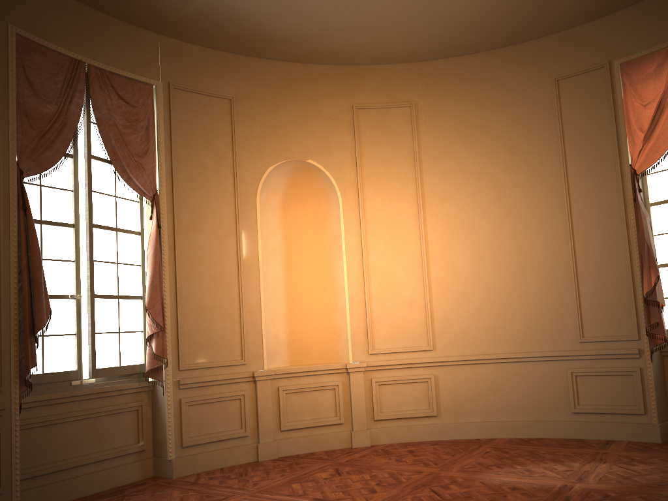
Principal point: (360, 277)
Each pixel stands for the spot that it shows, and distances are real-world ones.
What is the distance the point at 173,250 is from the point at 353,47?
2.89 metres

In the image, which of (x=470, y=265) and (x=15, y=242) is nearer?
(x=15, y=242)

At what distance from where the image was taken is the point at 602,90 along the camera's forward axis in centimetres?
590

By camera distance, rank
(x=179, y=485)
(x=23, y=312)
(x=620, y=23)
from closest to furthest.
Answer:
(x=23, y=312) → (x=179, y=485) → (x=620, y=23)

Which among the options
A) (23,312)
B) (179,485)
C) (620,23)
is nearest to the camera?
(23,312)

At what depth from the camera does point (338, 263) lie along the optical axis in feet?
21.4

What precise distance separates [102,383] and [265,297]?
1.88 metres

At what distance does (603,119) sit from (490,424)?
133 inches

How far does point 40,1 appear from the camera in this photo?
4.76m

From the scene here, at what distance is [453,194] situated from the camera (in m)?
6.47

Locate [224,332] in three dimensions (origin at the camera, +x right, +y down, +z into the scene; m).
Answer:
(-1.37, 0.55, 5.78)

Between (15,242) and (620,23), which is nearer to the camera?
(15,242)

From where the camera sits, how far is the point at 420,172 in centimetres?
654

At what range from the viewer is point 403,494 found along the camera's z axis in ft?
14.1

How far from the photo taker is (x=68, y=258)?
4968 millimetres

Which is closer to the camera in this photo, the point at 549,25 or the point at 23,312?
the point at 23,312

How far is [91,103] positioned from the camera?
5.11m

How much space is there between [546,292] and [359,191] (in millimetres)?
2295

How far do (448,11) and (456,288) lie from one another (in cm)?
282

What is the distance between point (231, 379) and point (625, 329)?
392 cm

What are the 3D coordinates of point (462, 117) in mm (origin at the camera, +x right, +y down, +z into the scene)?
(1150, -1804, 6517)

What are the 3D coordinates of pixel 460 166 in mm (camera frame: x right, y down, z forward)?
(1122, -1238, 6479)

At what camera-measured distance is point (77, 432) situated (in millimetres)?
4882
